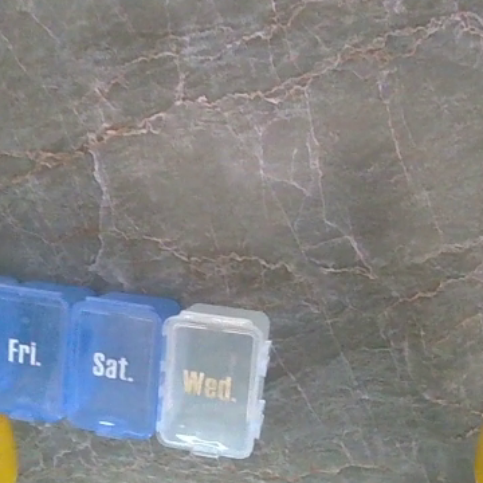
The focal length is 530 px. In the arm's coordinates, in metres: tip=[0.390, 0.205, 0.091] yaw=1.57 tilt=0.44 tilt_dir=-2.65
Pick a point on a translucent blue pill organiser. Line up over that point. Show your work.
Translucent blue pill organiser: at (126, 365)
Where the gripper would land: (296, 341)
Offset right in the picture ≈ -0.046 m
Offset up in the picture ≈ -0.003 m
Picture right, in the arm's axes = (cos(yaw), sin(yaw)) = (cos(1.57), sin(1.57)) = (0.001, 1.000)
Picture up, in the arm's axes = (-sin(yaw), cos(yaw)) = (-1.000, 0.001)
Move = offset right × picture right + offset up × picture up = -0.046 × (0.001, 1.000) + (-0.003) × (-1.000, 0.001) = (0.003, -0.046) m
Goal = tip + move = (0.390, 0.205) + (0.003, -0.046) = (0.393, 0.159) m
Distance to move = √(0.003² + (-0.046)²) = 0.046 m
Lined up before the move (within 0.02 m)? 0.046 ≥ 0.02, so no
